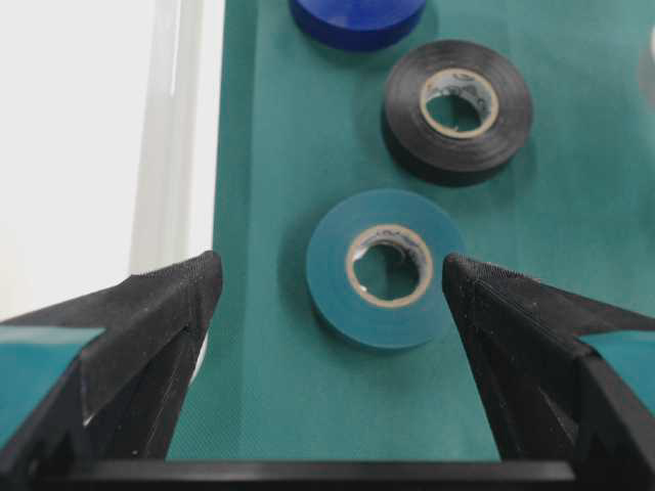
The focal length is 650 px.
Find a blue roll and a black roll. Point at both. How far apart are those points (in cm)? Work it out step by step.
Blue roll: at (396, 219), depth ≈ 28.7 cm
Black roll: at (446, 155), depth ≈ 29.7 cm
Difference in the image plane ≈ 3.8 cm
Depth difference = 29.7 − 28.7 = 1.0 cm
Straight-line distance = √(difference in the image plane² + depth difference²) = √(3.8² + 1.0²) = 3.9 cm
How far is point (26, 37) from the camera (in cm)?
32.5
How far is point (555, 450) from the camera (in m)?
0.119
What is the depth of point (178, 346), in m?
0.141
